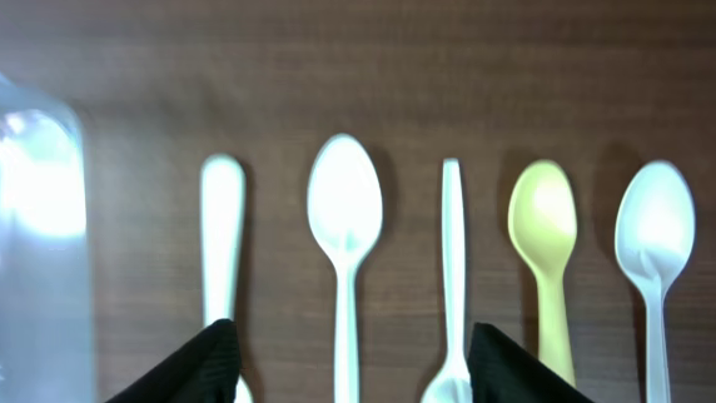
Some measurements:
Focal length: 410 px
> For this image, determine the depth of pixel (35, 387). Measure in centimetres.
I'd say 22.2 centimetres.
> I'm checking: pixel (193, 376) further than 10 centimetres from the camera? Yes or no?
no
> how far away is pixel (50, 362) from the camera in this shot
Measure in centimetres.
Looks like 22.1 centimetres.
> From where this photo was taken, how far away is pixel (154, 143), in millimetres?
218 millimetres.
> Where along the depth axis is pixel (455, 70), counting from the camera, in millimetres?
Estimated at 212 millimetres.
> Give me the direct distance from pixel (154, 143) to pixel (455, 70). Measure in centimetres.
About 16.6 centimetres.
